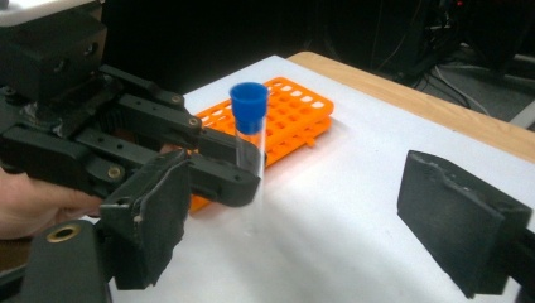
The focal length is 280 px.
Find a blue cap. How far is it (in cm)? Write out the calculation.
Location: (250, 92)
Edges: (249, 82), (249, 133)
Span in the image = 133 − 82 = 51 px
Real span ≈ 2.2 cm
Distance from the camera = focal length × real span ÷ span in the image = 280 × 2.2 ÷ 51 = 12.1 cm
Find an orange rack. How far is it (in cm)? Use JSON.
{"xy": [299, 110], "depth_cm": 37.7}
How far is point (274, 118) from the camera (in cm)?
37.0
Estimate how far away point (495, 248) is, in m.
0.061
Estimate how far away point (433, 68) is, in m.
1.720
